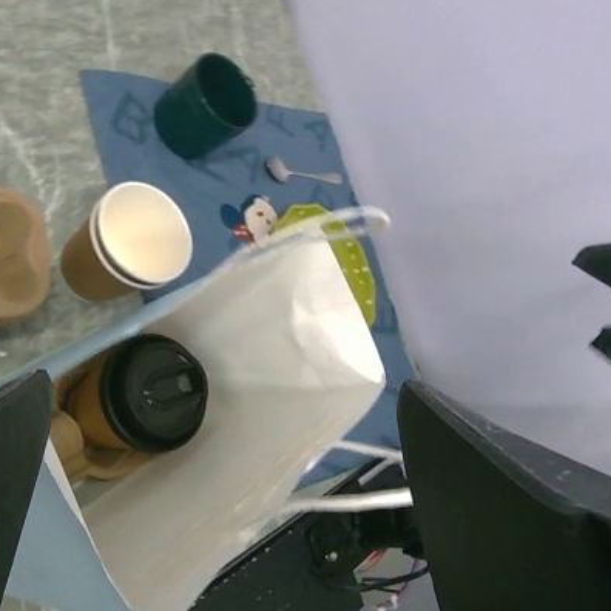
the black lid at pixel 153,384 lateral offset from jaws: Left by 6.3 cm.
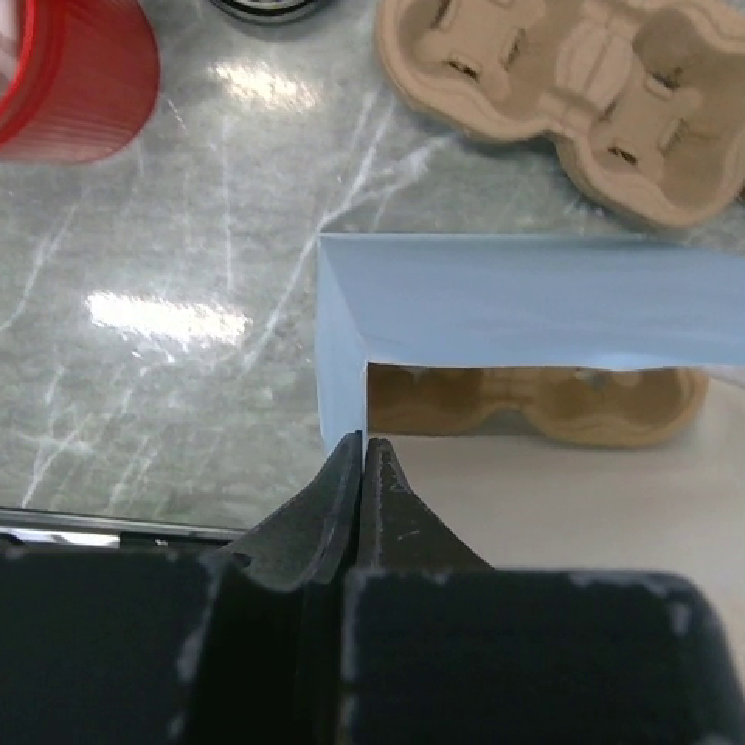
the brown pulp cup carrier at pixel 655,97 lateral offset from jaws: Right by 15.3 cm.
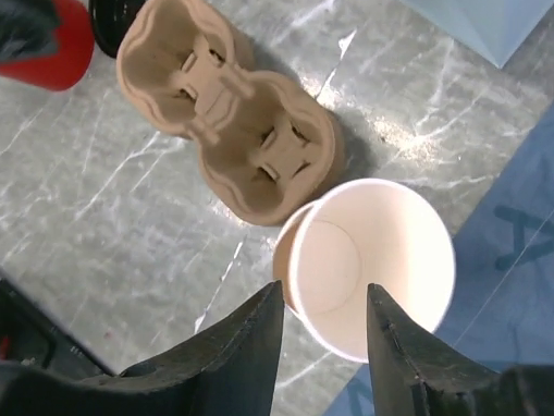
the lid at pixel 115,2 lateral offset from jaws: Left by 21.9 cm.
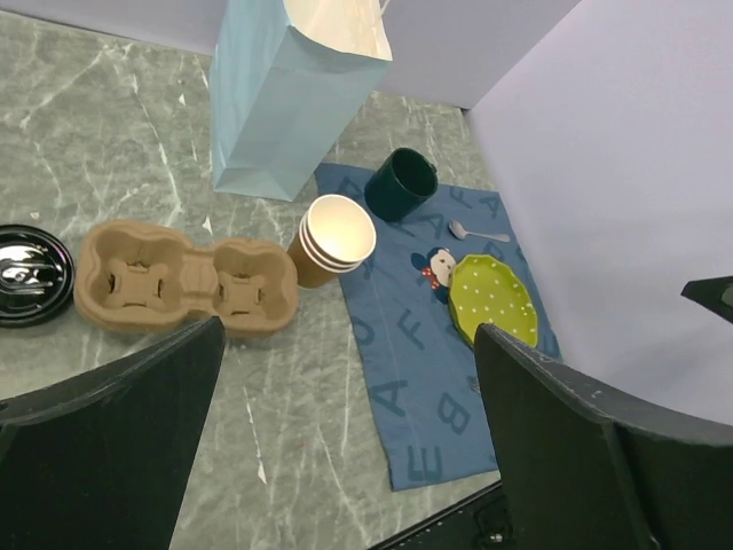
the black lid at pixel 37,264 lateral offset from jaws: Left by 30.5 cm.
